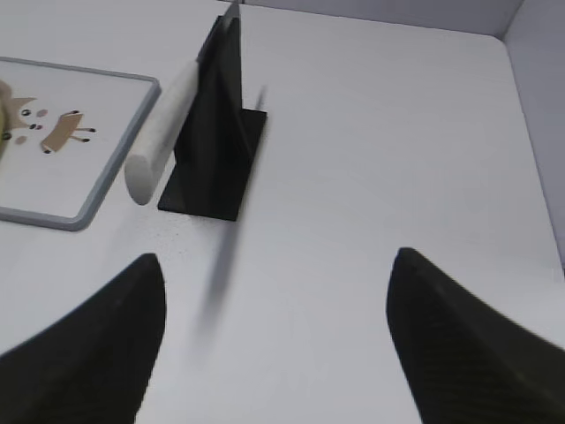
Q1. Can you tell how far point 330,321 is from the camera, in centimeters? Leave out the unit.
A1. 35.8

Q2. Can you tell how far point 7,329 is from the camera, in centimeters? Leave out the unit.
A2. 34.3

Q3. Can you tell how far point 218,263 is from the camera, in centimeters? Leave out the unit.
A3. 38.7

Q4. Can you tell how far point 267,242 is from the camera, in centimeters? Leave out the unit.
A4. 40.3

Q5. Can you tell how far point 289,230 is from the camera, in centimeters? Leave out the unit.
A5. 41.2

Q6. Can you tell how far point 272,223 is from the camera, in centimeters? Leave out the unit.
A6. 41.6

